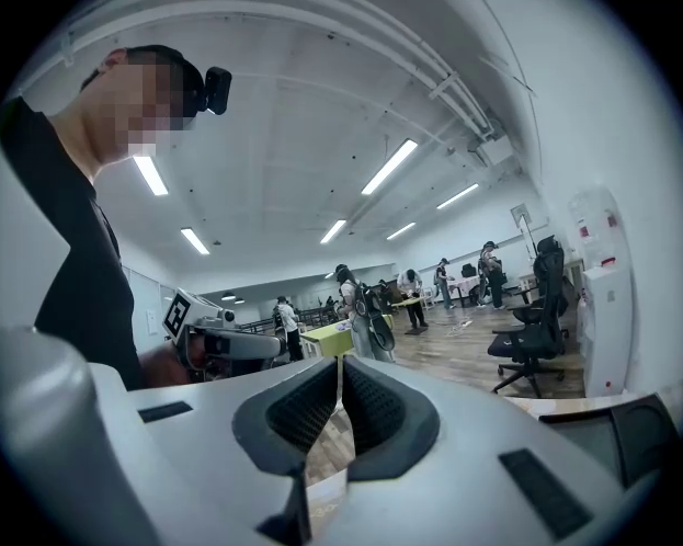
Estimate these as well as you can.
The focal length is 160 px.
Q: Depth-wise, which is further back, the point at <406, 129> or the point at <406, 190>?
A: The point at <406, 190>.
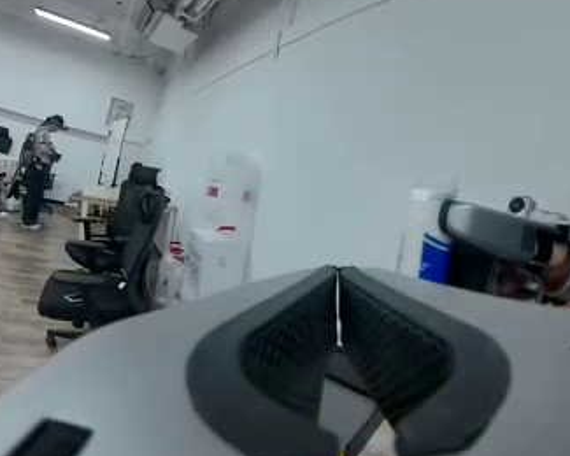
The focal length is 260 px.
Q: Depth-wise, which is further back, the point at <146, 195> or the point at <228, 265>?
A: The point at <228, 265>.
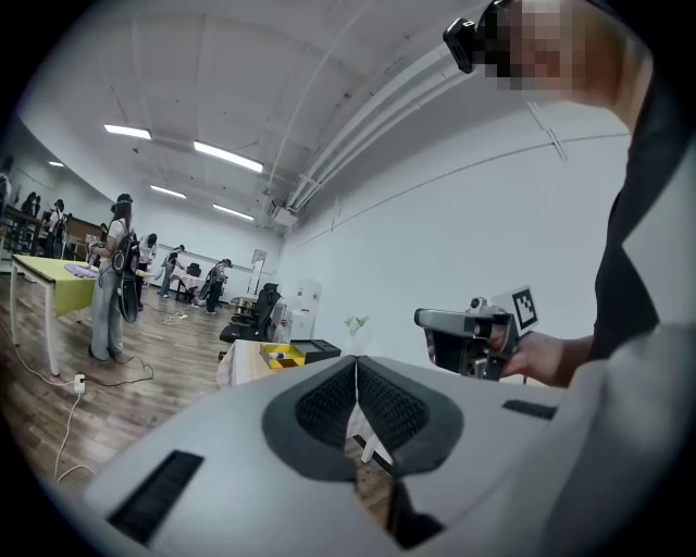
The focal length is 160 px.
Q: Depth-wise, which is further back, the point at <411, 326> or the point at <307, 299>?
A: The point at <307, 299>.
